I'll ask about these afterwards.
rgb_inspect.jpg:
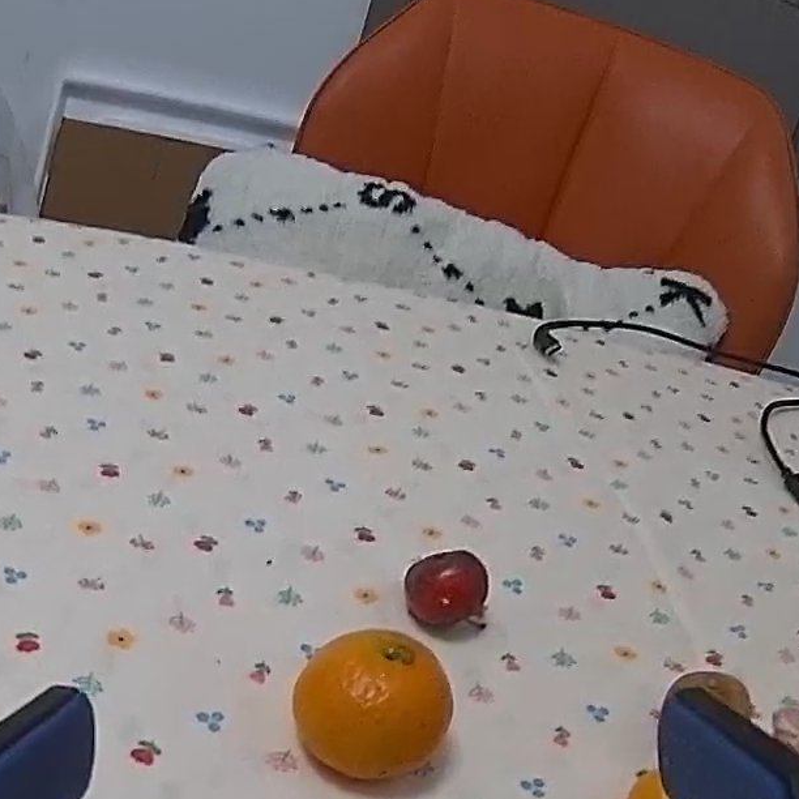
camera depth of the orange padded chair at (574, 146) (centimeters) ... 90.6
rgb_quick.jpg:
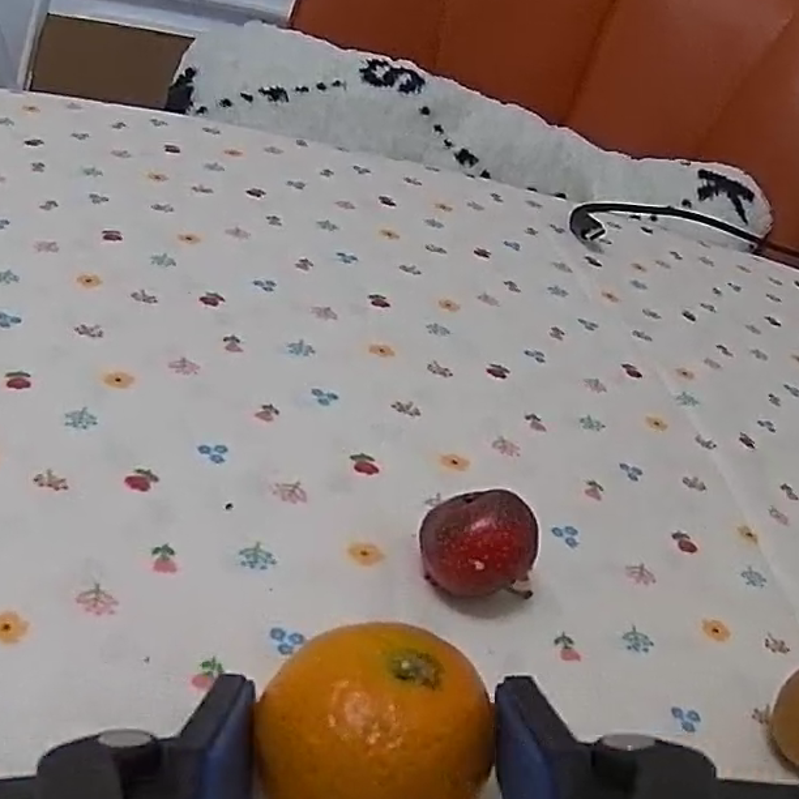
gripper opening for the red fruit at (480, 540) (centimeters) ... 2.6
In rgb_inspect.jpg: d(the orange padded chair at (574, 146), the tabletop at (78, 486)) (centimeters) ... 73.5
